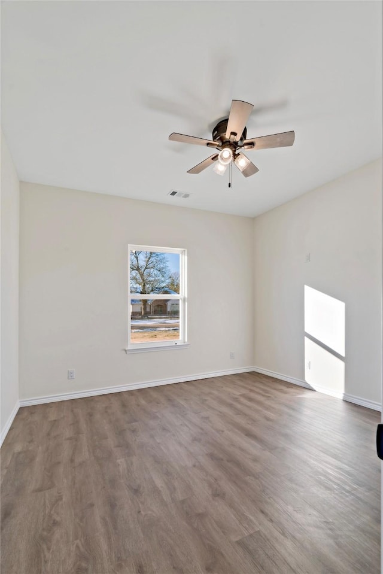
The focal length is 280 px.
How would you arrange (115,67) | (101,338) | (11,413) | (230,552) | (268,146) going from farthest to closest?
1. (101,338)
2. (11,413)
3. (268,146)
4. (115,67)
5. (230,552)

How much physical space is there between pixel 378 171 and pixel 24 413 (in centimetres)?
492

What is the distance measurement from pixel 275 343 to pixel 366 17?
398 centimetres

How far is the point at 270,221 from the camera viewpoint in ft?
15.9

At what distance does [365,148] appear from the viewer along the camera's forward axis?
3.00 meters

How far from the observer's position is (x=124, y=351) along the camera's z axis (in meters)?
4.06

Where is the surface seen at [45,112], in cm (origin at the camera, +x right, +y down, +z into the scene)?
(-119, -143, 231)

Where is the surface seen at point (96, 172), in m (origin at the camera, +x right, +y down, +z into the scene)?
(-1.14, -1.37, 3.40)

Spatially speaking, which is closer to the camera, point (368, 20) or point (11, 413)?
point (368, 20)

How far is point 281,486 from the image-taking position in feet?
6.24

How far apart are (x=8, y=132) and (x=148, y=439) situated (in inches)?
121

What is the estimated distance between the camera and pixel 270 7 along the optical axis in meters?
1.56

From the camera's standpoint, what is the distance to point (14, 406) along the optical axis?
3117mm

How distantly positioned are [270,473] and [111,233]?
11.2ft

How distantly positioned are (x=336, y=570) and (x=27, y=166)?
4148 millimetres

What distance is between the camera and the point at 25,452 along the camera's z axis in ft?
7.79

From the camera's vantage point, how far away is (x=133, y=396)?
12.4 ft

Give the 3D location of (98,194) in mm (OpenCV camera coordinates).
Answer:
(-1321, -1308, 4012)

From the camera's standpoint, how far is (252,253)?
17.2ft

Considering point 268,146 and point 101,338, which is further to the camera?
point 101,338

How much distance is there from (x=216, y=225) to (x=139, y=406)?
10.1 feet

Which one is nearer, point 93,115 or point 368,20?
point 368,20

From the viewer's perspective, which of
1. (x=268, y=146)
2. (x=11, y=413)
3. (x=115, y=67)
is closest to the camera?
(x=115, y=67)
